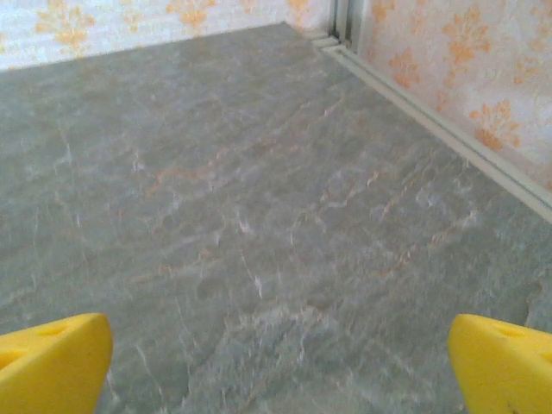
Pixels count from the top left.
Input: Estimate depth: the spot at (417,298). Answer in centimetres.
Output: 16.7 cm.
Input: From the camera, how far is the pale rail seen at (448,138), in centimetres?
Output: 25.9 cm.
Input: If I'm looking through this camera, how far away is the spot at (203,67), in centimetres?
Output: 36.4 cm.
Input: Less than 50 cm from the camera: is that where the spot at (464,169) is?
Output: Yes.
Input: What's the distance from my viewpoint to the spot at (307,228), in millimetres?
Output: 201 mm.
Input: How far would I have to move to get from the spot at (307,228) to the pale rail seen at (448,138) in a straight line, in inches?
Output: 5.7 in.
